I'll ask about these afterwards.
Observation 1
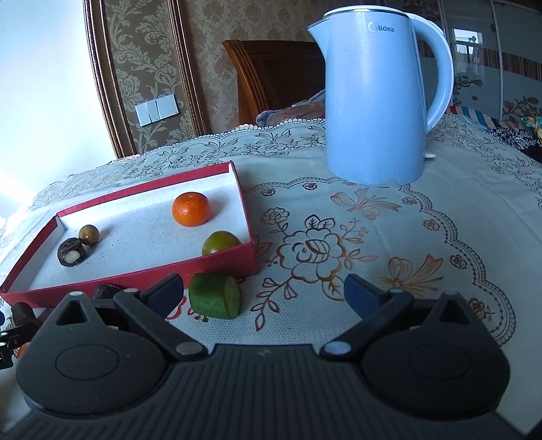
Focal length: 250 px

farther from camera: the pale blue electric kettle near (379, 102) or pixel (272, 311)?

the pale blue electric kettle near (379, 102)

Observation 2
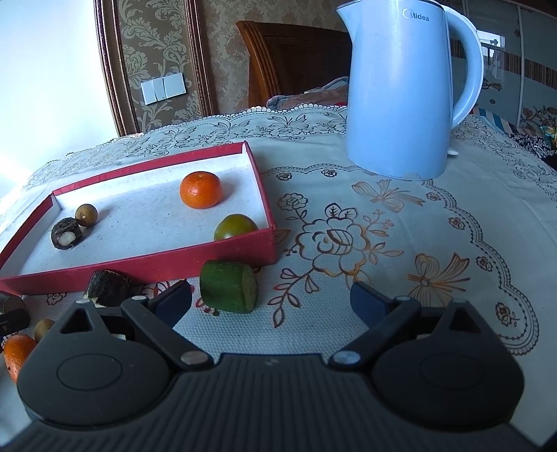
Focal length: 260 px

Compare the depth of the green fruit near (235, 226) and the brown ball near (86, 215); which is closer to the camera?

the green fruit

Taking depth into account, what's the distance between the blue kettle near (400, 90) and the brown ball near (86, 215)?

38.6 cm

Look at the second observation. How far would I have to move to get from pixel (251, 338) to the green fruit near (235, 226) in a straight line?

8.0 cm

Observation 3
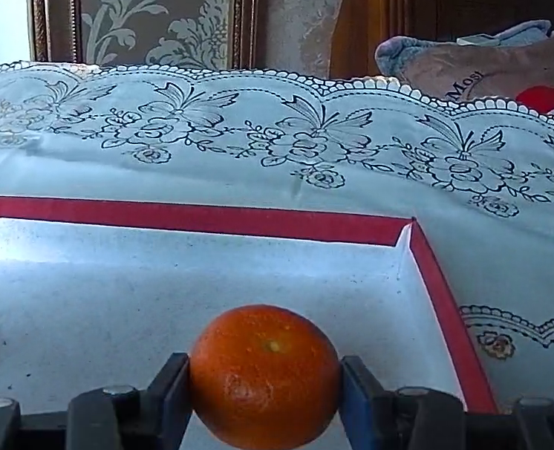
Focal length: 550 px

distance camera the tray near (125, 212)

25.8 cm

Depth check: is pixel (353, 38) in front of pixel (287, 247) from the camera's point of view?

no

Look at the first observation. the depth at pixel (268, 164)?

40.3 cm

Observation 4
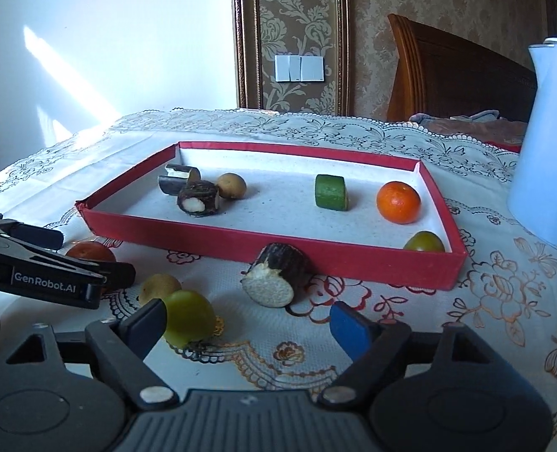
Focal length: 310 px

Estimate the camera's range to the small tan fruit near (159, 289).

17.6 cm

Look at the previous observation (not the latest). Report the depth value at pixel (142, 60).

89.9 cm

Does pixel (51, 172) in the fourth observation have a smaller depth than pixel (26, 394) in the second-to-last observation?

no

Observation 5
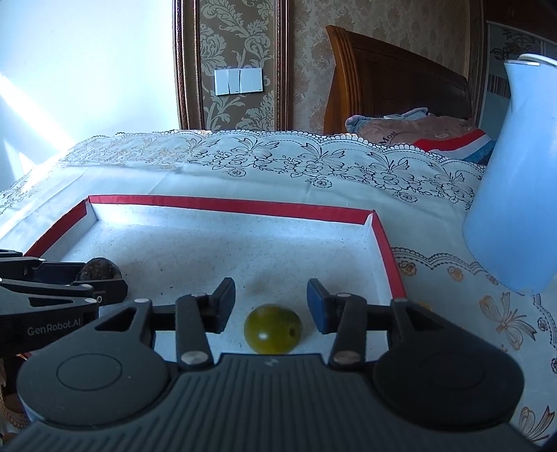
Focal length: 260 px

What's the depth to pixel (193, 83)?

72.0 cm

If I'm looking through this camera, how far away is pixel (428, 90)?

127.0 cm

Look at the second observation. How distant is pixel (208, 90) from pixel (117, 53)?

43.6 cm

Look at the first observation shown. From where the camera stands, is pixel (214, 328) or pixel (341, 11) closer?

pixel (214, 328)

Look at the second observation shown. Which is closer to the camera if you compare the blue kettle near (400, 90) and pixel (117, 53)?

the blue kettle near (400, 90)

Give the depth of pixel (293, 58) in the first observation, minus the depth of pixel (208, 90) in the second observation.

28.5 cm

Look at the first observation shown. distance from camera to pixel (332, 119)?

31.4 cm

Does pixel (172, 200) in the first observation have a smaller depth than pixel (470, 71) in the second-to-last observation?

yes

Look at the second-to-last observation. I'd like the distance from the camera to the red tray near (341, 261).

21.0 cm

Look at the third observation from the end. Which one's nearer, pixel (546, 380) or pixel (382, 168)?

pixel (546, 380)

